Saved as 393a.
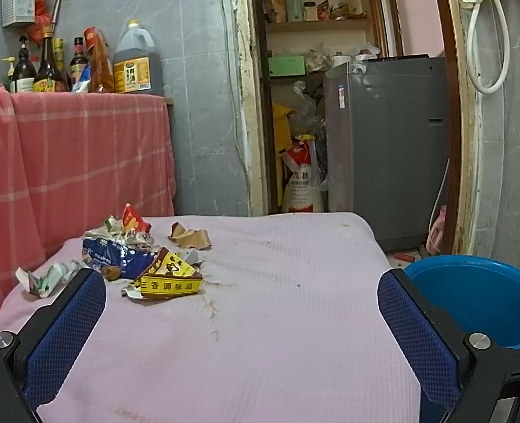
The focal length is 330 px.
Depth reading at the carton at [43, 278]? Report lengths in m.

It's 0.308 m away.

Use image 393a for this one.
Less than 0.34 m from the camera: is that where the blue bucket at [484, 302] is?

no

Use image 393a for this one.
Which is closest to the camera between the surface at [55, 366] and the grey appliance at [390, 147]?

That's the surface at [55, 366].

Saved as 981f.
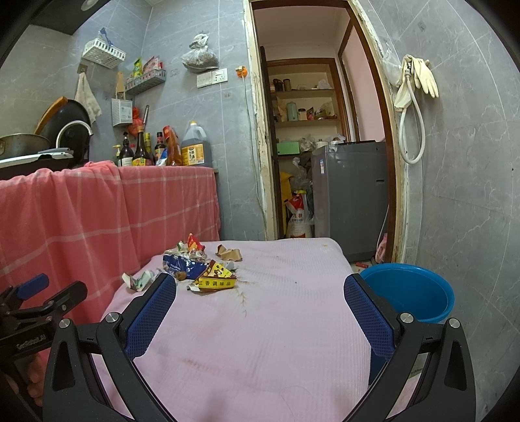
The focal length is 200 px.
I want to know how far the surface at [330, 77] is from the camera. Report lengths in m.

Its depth is about 1.803 m.

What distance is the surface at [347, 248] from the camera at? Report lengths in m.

Approximately 1.293 m.

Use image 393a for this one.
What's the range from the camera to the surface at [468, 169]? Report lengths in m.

0.895 m from the camera.

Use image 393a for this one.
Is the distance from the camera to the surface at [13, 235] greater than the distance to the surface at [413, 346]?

yes

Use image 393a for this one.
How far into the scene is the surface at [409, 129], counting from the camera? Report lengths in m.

Around 1.208 m.

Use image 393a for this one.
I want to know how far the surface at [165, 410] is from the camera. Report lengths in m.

Roughly 0.177 m.

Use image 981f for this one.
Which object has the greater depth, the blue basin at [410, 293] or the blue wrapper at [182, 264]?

The blue basin is further away.

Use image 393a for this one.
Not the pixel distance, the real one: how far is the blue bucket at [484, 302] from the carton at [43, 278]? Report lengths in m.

Straight line: 0.676 m.

